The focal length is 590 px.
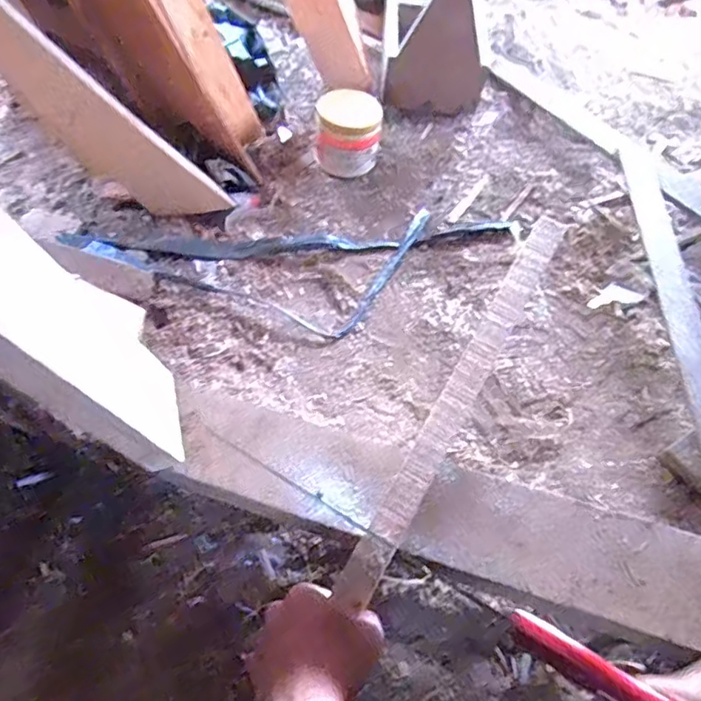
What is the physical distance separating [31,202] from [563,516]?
83.8 cm

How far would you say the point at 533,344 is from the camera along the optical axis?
2.552 ft

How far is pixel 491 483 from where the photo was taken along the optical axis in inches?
20.51

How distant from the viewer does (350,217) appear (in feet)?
2.94

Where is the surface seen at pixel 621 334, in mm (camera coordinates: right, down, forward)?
(361, -21, 785)

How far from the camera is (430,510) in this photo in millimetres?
511

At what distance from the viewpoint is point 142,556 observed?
1.896 feet

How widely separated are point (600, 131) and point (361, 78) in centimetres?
39.4

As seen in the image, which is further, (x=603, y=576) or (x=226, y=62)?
(x=226, y=62)

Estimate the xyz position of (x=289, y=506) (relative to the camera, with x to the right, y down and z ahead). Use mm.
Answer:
(-53, 136, 517)

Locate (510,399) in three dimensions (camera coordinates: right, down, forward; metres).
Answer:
(0.196, 0.060, 0.724)

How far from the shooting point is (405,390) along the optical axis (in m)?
0.73

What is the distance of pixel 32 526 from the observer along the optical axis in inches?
23.43

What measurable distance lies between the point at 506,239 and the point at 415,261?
0.491 ft

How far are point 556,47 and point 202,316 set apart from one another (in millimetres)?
893

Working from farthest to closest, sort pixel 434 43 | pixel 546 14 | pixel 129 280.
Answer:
pixel 546 14 → pixel 434 43 → pixel 129 280

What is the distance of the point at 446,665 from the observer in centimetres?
53.1

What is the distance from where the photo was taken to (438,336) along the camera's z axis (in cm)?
77.9

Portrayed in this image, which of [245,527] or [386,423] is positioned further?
[386,423]

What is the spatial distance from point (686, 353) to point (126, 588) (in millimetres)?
660

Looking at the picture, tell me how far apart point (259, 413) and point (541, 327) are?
42.2cm

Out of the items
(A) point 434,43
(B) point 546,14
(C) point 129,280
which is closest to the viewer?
(C) point 129,280

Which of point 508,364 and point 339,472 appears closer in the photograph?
point 339,472
